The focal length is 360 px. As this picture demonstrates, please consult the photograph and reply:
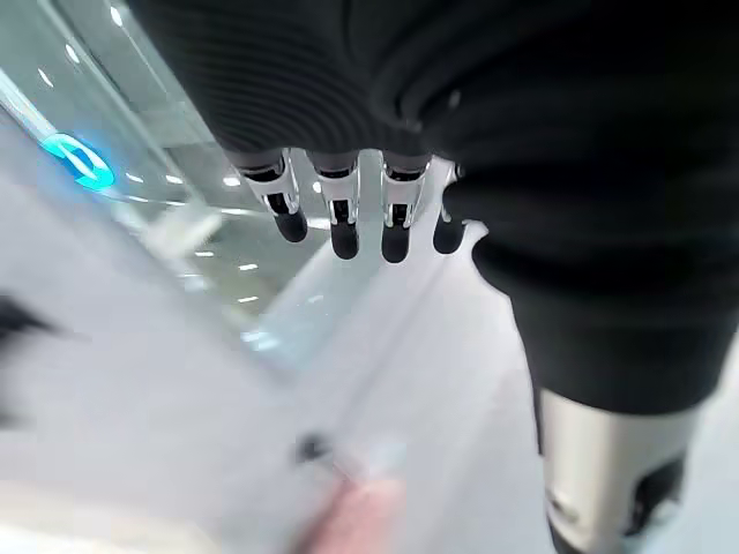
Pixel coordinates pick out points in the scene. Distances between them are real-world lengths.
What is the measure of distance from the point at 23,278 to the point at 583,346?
1.751 feet

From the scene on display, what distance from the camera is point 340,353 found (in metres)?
0.88

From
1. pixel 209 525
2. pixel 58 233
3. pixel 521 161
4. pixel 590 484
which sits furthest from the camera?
pixel 209 525

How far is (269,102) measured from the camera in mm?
75

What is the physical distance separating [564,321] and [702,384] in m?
0.03

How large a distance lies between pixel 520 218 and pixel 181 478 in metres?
0.72

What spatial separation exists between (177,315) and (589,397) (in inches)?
22.60

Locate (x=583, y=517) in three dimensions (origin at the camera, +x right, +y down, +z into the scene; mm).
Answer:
(53, 56, 93)

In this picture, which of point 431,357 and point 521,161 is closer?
point 521,161

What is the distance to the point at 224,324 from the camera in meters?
0.60

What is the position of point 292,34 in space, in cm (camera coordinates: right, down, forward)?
(-1.4, -4.4, 6.0)

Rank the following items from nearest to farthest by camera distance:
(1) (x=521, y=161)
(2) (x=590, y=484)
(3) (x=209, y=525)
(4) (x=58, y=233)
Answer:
(1) (x=521, y=161) → (2) (x=590, y=484) → (4) (x=58, y=233) → (3) (x=209, y=525)

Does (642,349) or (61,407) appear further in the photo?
(61,407)

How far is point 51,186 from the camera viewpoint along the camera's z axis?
1.278 ft

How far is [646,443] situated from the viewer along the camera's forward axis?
79 mm

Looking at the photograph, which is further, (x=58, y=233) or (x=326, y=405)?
(x=326, y=405)

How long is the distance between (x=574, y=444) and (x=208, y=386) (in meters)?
0.63

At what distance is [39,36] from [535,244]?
52.8cm

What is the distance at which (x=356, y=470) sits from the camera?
3.007 feet

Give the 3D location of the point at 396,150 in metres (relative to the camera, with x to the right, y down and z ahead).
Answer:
(0.004, -0.034, 0.082)

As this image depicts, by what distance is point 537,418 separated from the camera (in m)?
0.11

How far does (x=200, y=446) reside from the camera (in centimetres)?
62.4

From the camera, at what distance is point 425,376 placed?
873 millimetres
